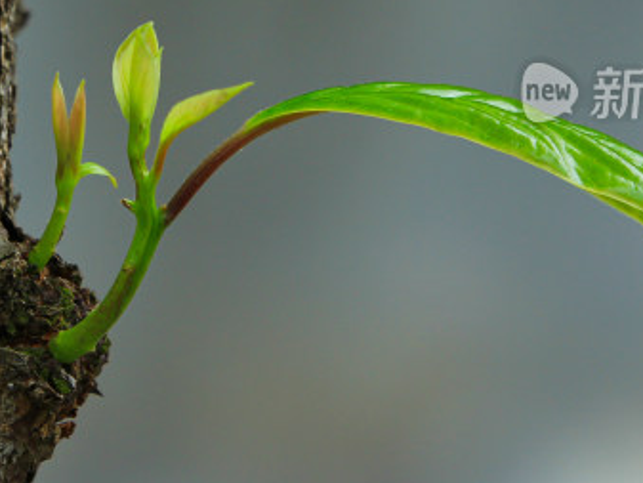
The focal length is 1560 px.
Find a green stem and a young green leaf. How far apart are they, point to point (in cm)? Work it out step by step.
Green stem: at (123, 283), depth ≈ 27.1 cm
Young green leaf: at (527, 146), depth ≈ 25.8 cm
Gap in the image plane ≈ 7.2 cm
Depth gap = 27.1 − 25.8 = 1.3 cm
Straight-line distance = √(gap in the image plane² + depth gap²) = √(7.2² + 1.3²) = 7.3 cm
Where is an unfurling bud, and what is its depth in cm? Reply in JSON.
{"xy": [138, 86], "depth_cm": 29.0}
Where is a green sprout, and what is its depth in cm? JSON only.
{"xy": [384, 104], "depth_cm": 26.7}
